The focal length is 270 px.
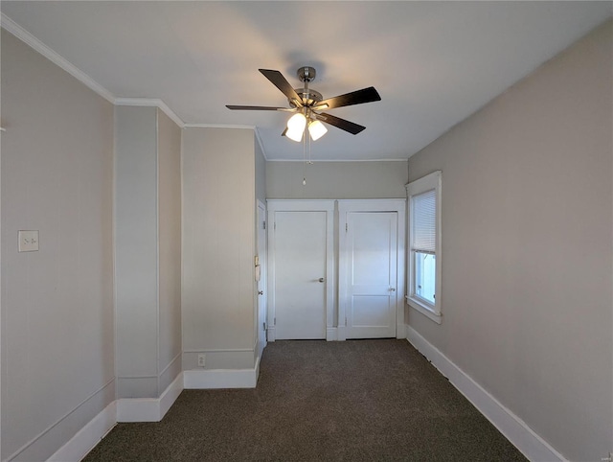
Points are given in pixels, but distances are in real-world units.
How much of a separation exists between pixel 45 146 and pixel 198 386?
232 centimetres

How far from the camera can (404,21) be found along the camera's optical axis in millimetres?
1353

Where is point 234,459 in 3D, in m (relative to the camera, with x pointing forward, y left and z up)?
(1.81, 0.49, -1.54)

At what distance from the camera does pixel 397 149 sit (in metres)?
3.45

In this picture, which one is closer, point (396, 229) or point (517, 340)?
point (517, 340)

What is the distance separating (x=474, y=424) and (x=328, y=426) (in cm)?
116

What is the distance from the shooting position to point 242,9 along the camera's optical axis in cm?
128

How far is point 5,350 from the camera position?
137 cm

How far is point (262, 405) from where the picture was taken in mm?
2367

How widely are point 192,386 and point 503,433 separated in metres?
2.64

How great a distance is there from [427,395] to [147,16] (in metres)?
3.44

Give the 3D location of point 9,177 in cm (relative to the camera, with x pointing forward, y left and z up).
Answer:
(140, 155, 28)

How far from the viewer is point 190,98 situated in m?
2.13

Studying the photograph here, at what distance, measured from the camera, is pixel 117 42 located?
59.7 inches

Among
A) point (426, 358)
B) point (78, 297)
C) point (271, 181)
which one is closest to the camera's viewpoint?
point (78, 297)

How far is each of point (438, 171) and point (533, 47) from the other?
149cm

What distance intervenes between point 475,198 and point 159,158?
2.74 metres

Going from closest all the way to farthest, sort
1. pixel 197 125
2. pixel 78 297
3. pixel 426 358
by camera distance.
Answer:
1. pixel 78 297
2. pixel 197 125
3. pixel 426 358

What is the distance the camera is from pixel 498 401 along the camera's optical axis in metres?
2.08

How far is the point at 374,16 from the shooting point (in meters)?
1.32

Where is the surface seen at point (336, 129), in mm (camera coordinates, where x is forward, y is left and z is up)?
(2785, -314, 1051)

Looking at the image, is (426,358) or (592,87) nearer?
(592,87)

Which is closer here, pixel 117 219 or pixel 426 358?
pixel 117 219
